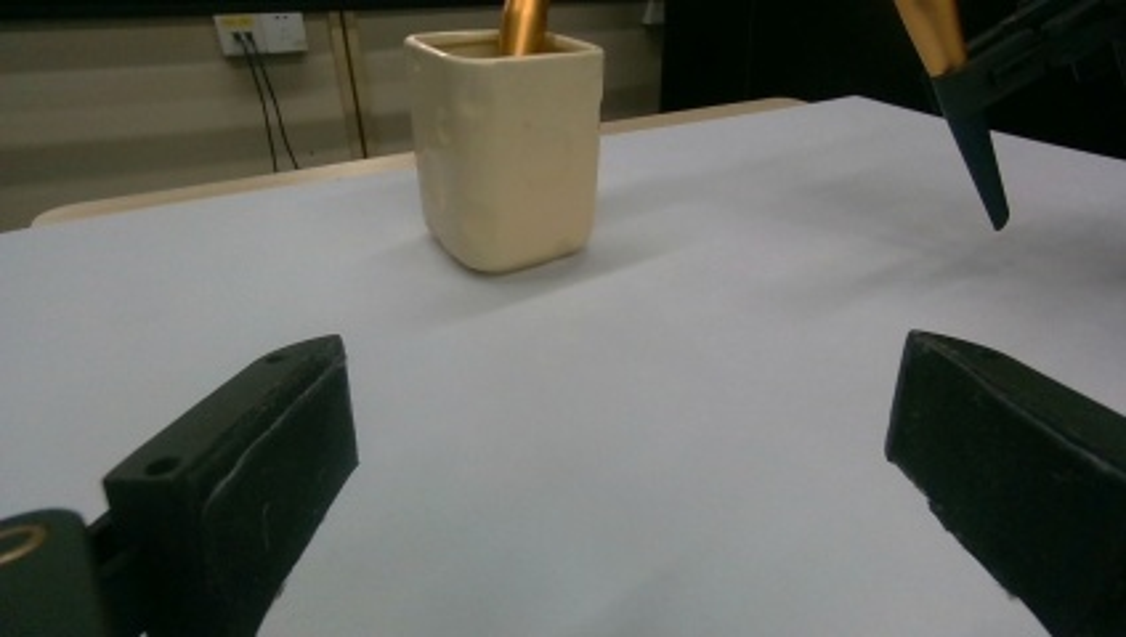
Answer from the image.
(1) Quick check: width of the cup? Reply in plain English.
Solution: Best guess: 3.7 inches.
